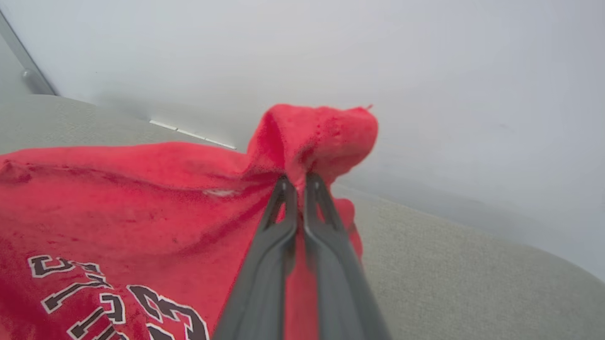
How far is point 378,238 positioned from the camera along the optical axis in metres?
0.400

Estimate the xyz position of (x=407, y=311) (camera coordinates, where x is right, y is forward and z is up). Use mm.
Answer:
(114, 339, -154)

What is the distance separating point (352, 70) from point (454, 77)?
15.1cm

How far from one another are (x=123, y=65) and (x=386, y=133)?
627 mm

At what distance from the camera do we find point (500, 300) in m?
0.353

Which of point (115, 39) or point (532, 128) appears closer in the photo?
point (532, 128)

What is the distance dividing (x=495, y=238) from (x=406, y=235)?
12.1cm

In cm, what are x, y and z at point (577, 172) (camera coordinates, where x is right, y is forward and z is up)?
(42.6, 47.5, -0.3)

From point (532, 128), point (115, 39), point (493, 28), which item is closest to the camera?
point (493, 28)

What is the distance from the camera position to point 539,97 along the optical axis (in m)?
0.422

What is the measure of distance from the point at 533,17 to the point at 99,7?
2.490 feet

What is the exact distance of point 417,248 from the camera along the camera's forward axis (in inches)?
15.53

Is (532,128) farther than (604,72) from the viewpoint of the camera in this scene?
Yes

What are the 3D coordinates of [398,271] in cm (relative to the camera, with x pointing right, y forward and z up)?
(11.3, 37.0, -12.0)

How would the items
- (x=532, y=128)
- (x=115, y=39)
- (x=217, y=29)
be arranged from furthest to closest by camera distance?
1. (x=115, y=39)
2. (x=217, y=29)
3. (x=532, y=128)

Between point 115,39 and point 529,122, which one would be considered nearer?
point 529,122

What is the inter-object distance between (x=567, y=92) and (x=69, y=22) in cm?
97.4

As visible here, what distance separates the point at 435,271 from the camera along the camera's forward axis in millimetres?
374

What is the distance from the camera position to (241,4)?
1.609ft

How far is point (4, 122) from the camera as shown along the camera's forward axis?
0.539m

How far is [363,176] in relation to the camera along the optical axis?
652 mm

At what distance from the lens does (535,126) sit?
0.453m

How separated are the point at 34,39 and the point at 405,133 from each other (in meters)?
0.998
